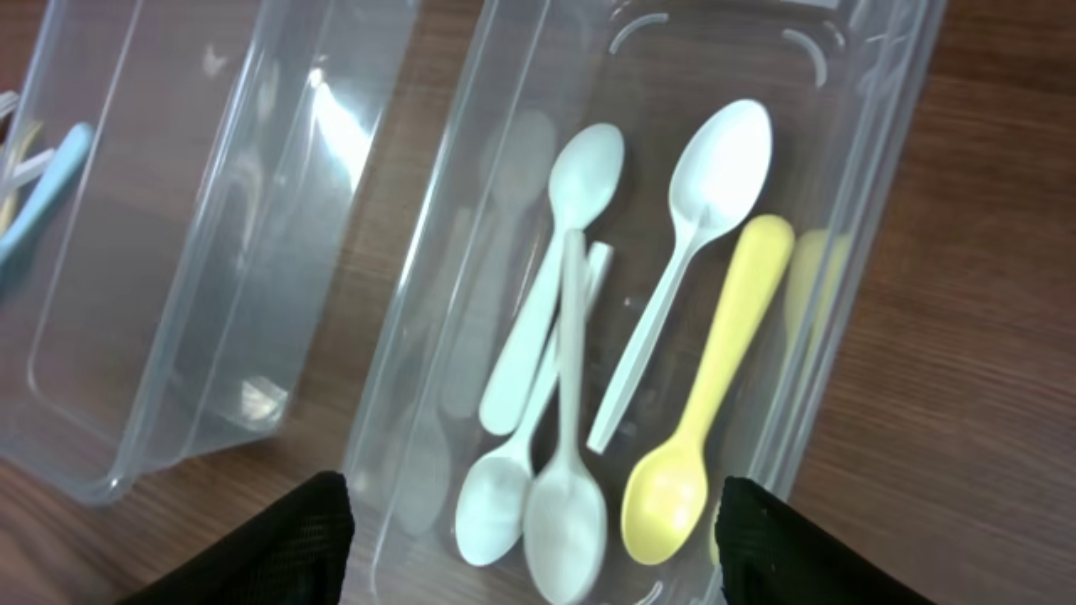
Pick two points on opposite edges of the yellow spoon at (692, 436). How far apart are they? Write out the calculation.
Actual size: about 16.1 cm
Opposite edges: (636, 560), (789, 225)
Apparent size = sqrt((789 - 636)^2 + (560 - 225)^2) = 368 px
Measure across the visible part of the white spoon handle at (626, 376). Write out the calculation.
Actual size: about 10.8 cm
Opposite edges: (592, 450), (690, 242)
Apparent size = sqrt((690 - 592)^2 + (450 - 242)^2) = 230 px
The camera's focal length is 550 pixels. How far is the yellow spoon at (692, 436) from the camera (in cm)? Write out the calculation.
Distance = focal length * actual size / apparent size = 550 * 16.1 / 368 = 24.1 cm
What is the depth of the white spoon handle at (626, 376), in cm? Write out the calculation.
Distance = focal length * actual size / apparent size = 550 * 10.8 / 230 = 25.8 cm
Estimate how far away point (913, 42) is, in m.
0.235
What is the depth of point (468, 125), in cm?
20.2
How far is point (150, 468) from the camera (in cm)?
23.0
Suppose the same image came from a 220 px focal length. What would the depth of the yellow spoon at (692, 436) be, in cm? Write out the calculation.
Distance = focal length * actual size / apparent size = 220 * 16.1 / 368 = 9.6 cm
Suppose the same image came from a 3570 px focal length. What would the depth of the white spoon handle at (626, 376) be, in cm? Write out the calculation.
Distance = focal length * actual size / apparent size = 3570 * 10.8 / 230 = 167.6 cm
